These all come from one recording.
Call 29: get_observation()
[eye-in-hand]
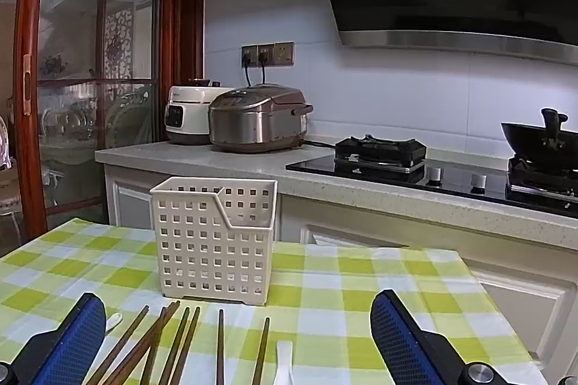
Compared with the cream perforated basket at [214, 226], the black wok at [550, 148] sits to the right in the photo.
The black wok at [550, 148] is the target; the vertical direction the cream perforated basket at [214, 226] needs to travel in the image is up.
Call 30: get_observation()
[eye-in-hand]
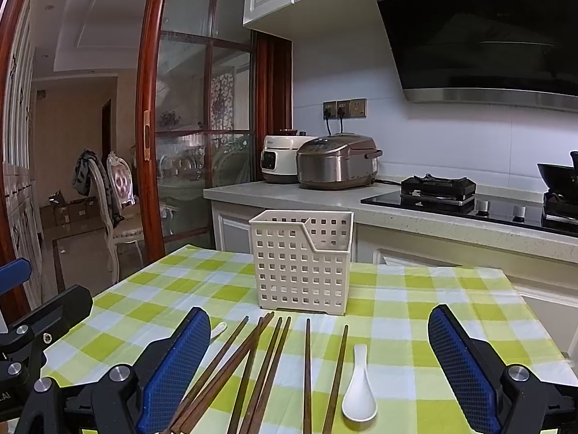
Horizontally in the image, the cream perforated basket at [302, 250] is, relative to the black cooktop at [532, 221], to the left.
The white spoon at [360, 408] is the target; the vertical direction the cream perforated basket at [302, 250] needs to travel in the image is down.
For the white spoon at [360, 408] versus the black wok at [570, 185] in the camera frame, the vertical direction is down.
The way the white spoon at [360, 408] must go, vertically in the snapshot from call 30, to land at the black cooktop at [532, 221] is up.
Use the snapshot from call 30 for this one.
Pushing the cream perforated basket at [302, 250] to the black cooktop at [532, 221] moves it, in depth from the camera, farther
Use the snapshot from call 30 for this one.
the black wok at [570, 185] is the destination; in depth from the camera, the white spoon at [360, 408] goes farther
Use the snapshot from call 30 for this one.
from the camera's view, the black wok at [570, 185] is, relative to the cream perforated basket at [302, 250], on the right.
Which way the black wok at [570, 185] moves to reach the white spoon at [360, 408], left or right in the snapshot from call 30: left.
